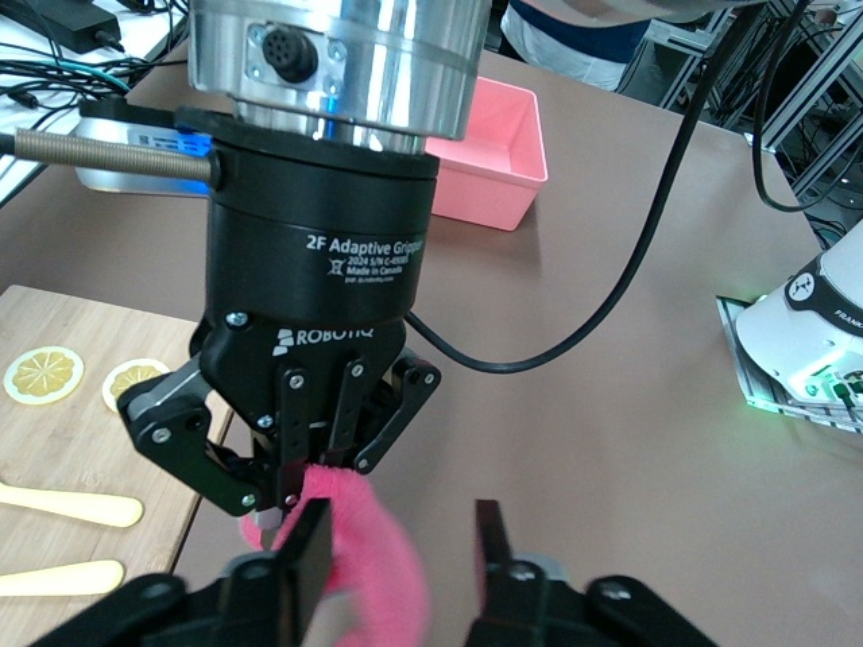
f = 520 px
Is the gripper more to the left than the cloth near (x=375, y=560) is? no
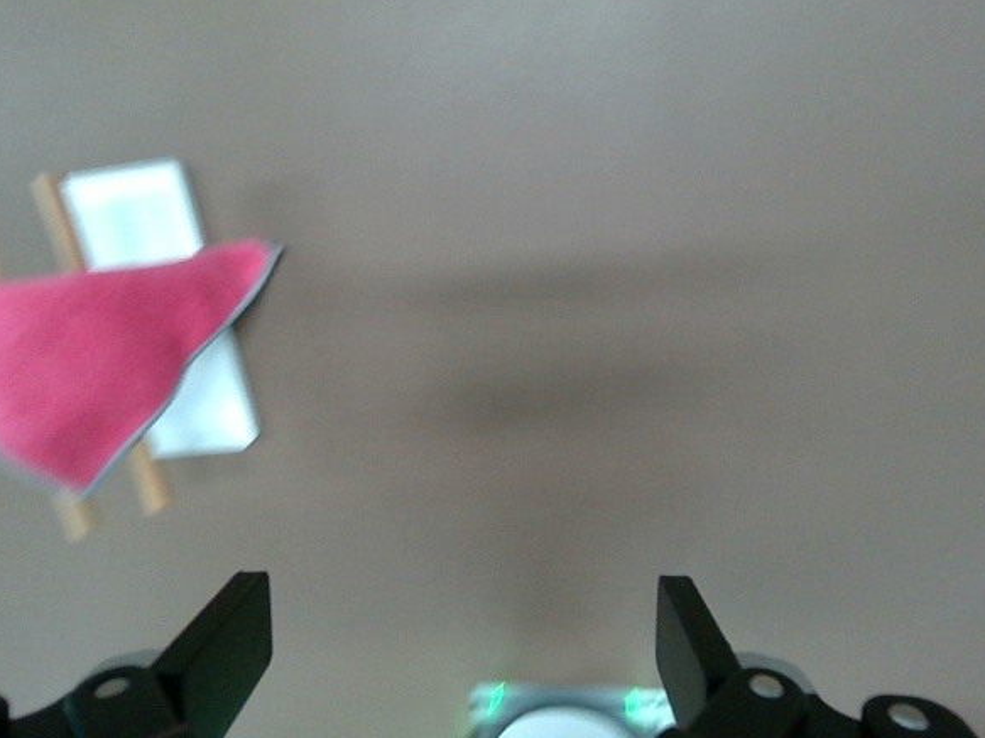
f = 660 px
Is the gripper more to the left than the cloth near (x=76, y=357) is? no
